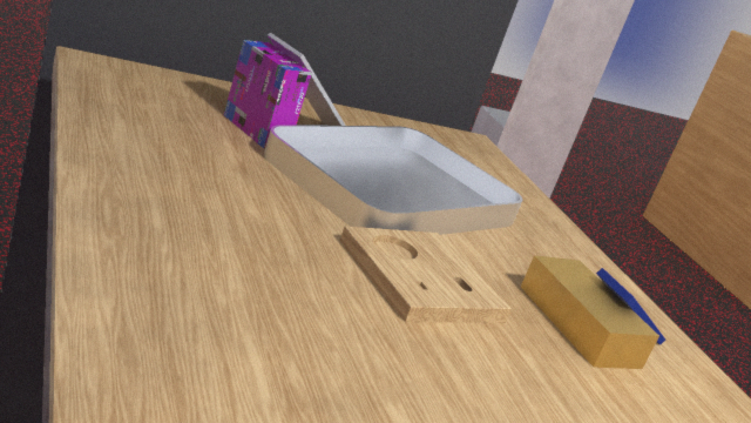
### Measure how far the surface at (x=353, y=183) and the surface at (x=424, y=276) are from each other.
Roughly 19.9 centimeters.

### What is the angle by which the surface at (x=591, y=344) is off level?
Roughly 90 degrees.

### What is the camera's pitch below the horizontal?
Roughly 22 degrees.

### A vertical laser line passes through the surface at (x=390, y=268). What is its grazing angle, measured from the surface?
Roughly 89 degrees.

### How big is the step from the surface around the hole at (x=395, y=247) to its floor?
Roughly 0.6 centimeters.

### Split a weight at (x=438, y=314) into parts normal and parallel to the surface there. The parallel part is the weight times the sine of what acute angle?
Roughly 90 degrees.

